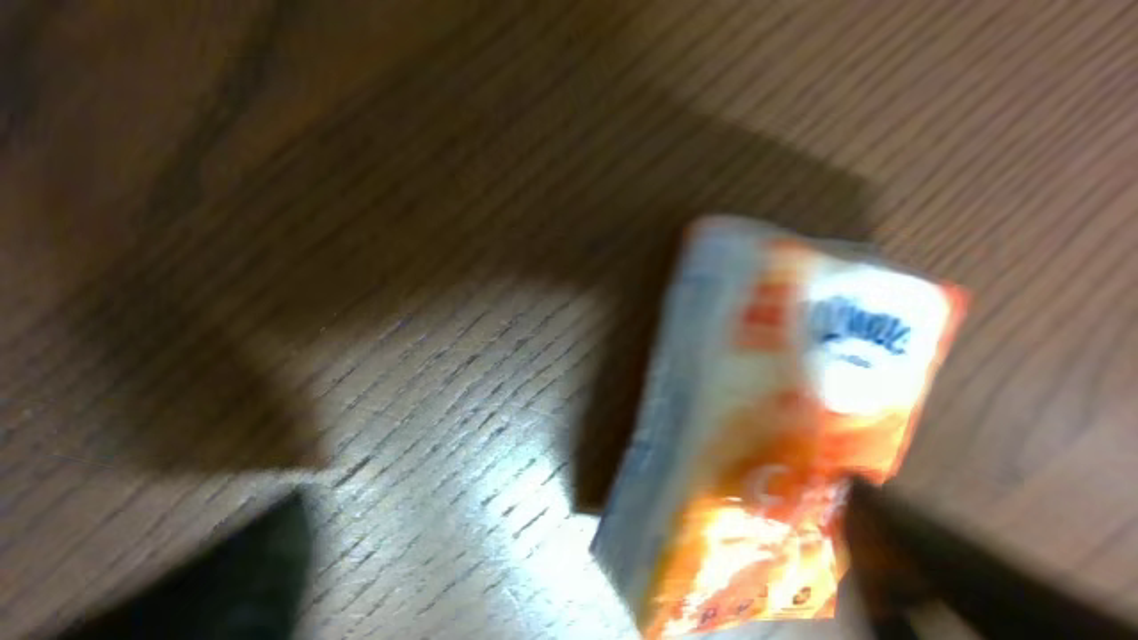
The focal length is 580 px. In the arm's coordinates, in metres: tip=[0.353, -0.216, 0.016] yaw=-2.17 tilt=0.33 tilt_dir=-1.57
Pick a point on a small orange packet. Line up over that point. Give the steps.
Small orange packet: at (808, 331)
Where the gripper would land: (530, 459)
Offset right in the picture ≈ 0.037 m
Offset up in the picture ≈ 0.033 m
Picture right, in the arm's axes = (cos(yaw), sin(yaw)) = (cos(-2.17), sin(-2.17)) = (-0.564, -0.826)
Picture up, in the arm's axes = (-sin(yaw), cos(yaw)) = (0.826, -0.564)
Move = offset right × picture right + offset up × picture up = 0.037 × (-0.564, -0.826) + 0.033 × (0.826, -0.564) = (0.006, -0.049) m
New position = tip + move = (0.353, -0.216) + (0.006, -0.049) = (0.359, -0.265) m
Length of the move = √(0.006² + (-0.049)²) = 0.049 m
Lined up before moving (within 0.02 m)? 0.049 ≥ 0.02, so no
